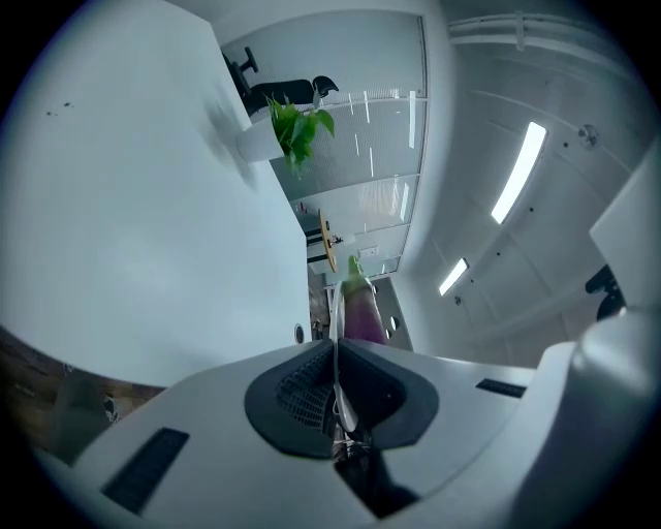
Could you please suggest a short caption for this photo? Gripper holding an object in an office
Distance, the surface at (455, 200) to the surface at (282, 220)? about 3.45 m
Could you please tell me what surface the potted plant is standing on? The potted plant is standing on a plain white tabletop.
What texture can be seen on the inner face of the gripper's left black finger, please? A grid-like pattern
